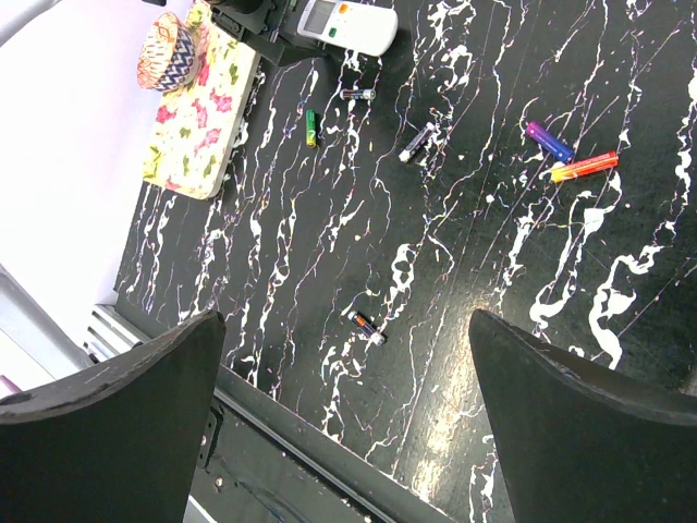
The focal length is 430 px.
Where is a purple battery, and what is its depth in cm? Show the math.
Position in the image: (536, 131)
Edge pixels: (528, 126), (572, 159)
Size in the image = √((572 - 528)² + (159 - 126)²) = 55 px
Real size ≈ 4.4 cm
Distance from the camera = focal length · real size / size in the image = 430 · 4.4 / 55 = 34.4 cm
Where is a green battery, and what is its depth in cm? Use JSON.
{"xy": [310, 128], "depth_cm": 48.3}
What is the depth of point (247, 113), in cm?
57.0
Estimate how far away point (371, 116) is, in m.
0.443
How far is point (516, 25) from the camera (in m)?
0.363
